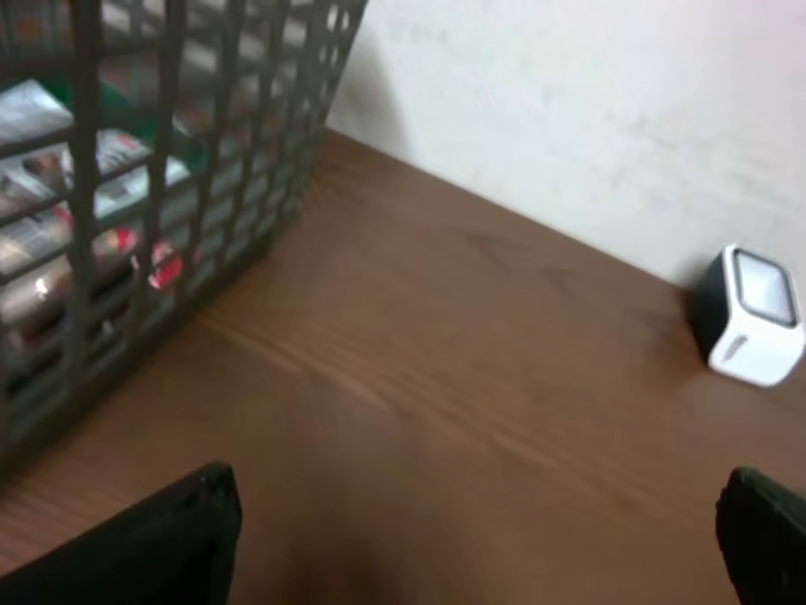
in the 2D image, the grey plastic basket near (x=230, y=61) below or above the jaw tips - above
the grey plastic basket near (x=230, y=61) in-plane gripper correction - left by 101 mm, up by 64 mm
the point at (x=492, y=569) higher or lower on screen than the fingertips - lower
